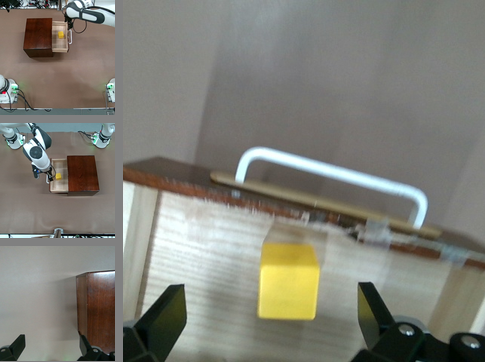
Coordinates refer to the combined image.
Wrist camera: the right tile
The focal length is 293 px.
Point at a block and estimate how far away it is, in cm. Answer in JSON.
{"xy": [289, 281], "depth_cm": 23.5}
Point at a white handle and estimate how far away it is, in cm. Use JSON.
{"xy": [332, 173], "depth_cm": 23.8}
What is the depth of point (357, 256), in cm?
29.0
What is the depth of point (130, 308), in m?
0.272
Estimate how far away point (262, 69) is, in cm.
35.3
